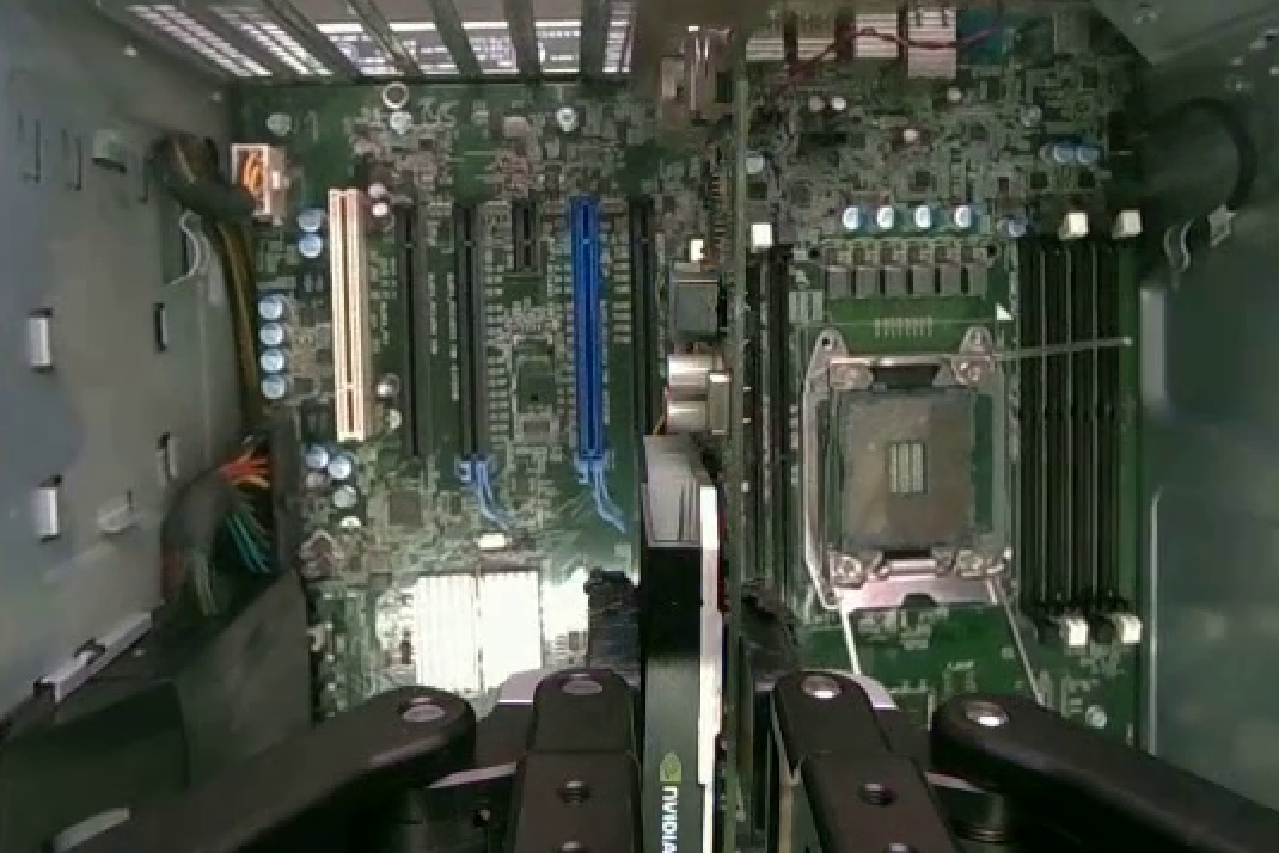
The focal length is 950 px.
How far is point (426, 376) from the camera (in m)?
0.332
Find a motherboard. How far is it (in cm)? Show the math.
Location: (500, 292)
Edges: (263, 379), (1133, 372)
Size in pixels = √((1133 − 263)² + (379 − 372)²) = 870 px
Physical size ≈ 31.6 cm
Depth = focal length × physical size ÷ size in pixels = 950 × 31.6 ÷ 870 = 34.5 cm
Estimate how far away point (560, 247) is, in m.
0.336
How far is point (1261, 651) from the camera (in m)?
0.293
